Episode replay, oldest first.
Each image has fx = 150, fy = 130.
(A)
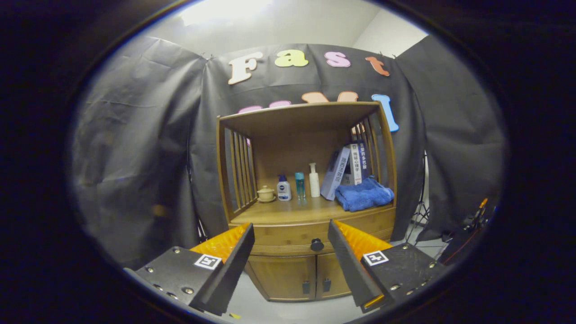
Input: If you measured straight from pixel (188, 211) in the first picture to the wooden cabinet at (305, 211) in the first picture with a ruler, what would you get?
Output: 63.1 centimeters.
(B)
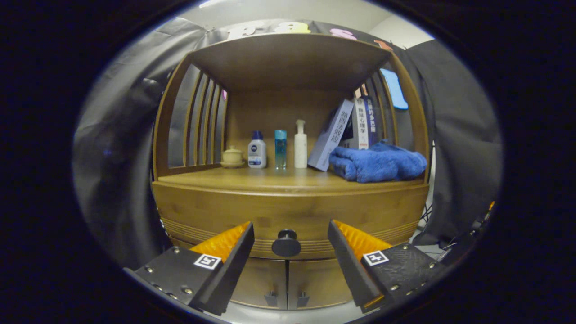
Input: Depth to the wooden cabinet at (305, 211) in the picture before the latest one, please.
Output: 49.4 centimeters.
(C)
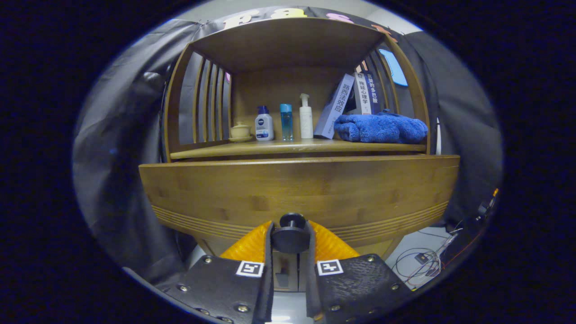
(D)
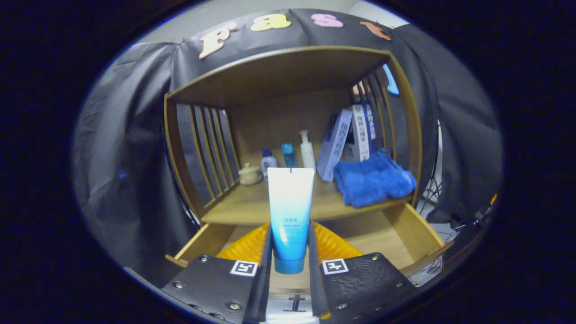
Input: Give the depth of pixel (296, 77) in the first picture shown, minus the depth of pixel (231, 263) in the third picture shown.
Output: 69.2 centimeters.
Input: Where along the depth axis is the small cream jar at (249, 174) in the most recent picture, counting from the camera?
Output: 54.1 centimeters.
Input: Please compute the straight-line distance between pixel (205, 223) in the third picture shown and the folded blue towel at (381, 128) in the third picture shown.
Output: 32.9 centimeters.
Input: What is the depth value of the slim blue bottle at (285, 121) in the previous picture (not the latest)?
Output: 48.6 centimeters.
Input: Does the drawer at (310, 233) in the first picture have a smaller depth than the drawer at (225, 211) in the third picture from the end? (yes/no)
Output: No.
